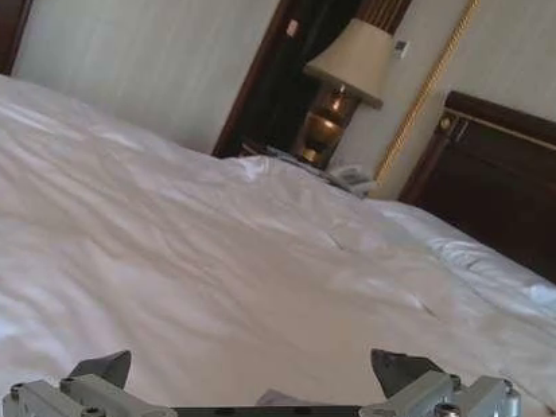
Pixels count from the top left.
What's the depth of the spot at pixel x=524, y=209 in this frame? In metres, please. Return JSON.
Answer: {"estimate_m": 2.14}
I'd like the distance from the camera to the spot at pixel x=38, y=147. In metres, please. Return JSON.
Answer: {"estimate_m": 0.93}
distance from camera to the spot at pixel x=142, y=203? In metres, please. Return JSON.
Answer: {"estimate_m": 0.88}
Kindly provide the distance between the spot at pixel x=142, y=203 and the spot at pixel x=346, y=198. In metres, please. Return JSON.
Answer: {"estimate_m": 0.99}
